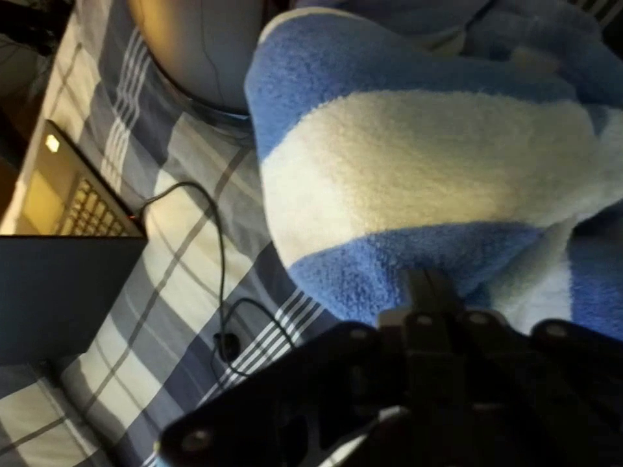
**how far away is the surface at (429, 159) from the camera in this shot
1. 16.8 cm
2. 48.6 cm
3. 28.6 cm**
1

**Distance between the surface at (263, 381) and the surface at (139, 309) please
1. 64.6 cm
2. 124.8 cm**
1

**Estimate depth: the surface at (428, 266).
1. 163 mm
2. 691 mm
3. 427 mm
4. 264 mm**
1

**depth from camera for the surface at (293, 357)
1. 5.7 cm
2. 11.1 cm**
2

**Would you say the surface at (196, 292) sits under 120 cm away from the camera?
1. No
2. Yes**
2

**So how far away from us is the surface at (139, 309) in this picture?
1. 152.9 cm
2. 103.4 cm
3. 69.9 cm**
3

